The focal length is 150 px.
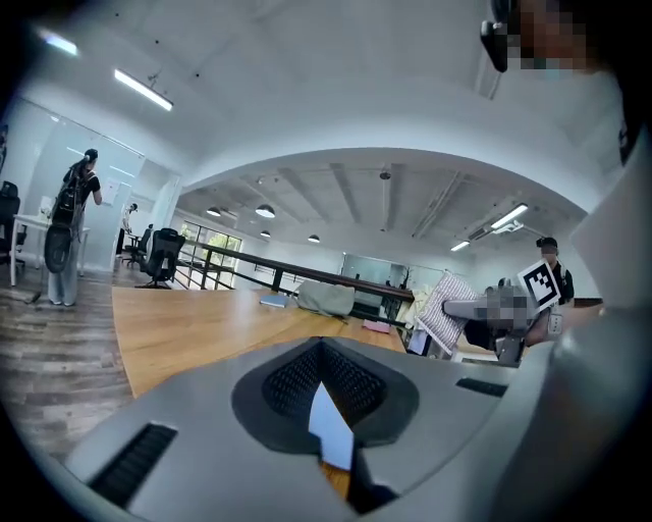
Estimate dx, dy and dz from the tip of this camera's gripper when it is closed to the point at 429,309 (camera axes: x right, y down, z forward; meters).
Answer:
(0.180, 0.033, 0.123)

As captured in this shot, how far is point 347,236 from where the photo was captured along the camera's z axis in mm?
5947

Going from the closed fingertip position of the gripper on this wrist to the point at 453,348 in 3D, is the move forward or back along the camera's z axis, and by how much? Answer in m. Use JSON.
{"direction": "forward", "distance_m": 0.079}

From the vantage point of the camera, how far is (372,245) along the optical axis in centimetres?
567.3

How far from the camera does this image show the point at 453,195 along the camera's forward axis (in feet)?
9.189

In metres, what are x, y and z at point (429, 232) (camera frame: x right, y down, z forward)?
(3.798, -0.999, 4.808)

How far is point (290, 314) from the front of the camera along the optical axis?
0.710 m

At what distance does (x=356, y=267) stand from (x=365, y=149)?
5.041 meters

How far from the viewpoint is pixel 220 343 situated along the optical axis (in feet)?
1.063

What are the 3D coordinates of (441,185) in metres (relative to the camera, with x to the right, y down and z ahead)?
(2.630, -1.688, 2.707)

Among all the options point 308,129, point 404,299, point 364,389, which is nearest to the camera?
point 364,389

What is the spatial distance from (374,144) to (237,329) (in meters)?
1.609

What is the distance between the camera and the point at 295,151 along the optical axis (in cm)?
142.9

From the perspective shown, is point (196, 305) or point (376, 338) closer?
point (196, 305)

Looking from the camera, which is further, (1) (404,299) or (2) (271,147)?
(2) (271,147)

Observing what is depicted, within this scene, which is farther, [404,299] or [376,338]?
[404,299]

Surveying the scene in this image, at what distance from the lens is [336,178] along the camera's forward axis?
370.2 centimetres

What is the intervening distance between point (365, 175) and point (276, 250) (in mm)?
4874

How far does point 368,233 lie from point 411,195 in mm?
2424

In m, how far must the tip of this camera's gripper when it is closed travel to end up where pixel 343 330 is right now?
0.604

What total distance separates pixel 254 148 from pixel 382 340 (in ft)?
8.190

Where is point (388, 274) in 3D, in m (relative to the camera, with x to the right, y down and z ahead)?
(2.492, 0.533, 5.566)

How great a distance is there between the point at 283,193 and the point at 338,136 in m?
3.781

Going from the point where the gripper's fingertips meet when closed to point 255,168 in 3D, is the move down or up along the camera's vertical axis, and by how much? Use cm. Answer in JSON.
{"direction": "up", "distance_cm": 128.4}

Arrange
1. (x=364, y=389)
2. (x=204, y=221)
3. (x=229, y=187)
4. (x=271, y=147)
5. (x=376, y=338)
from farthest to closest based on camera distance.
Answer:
1. (x=204, y=221)
2. (x=229, y=187)
3. (x=271, y=147)
4. (x=376, y=338)
5. (x=364, y=389)

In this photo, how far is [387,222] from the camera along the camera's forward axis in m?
5.092

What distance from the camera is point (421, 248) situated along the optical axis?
5.171 m
